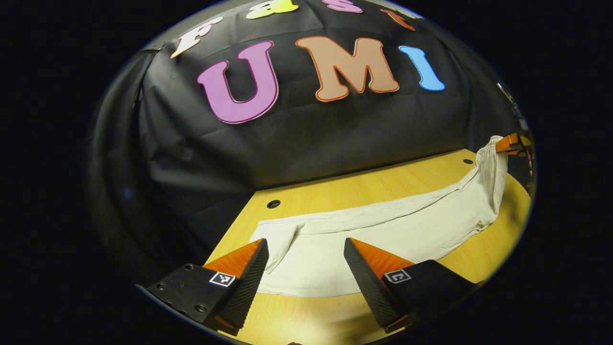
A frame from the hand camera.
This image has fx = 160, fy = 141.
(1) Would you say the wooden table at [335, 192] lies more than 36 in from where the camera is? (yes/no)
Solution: No.
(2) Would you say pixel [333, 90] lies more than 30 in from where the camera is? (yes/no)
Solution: No.
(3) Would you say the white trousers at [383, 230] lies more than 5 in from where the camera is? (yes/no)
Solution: Yes.
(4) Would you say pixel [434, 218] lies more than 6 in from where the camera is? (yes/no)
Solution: Yes.
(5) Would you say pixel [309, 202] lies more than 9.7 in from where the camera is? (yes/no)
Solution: Yes.
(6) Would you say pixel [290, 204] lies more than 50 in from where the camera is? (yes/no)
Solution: No.
